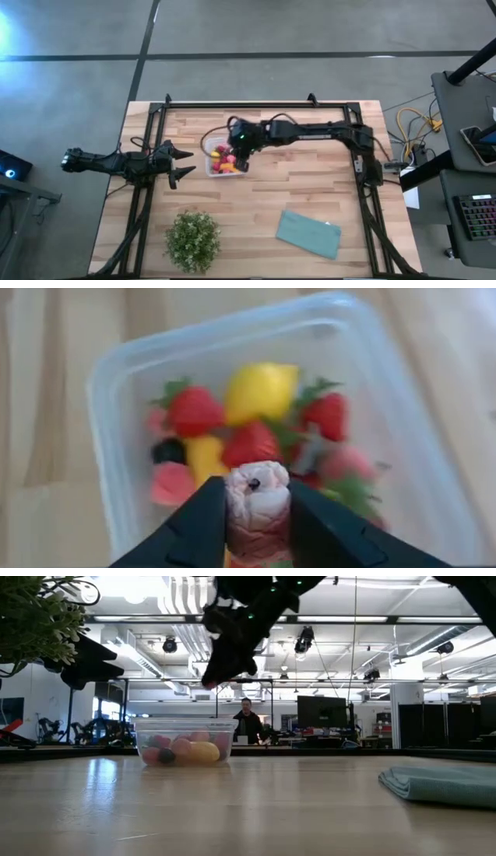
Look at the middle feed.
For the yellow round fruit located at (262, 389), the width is 5 centimeters.
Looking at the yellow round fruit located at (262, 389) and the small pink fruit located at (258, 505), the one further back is the yellow round fruit.
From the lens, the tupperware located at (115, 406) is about 21 centimeters away.
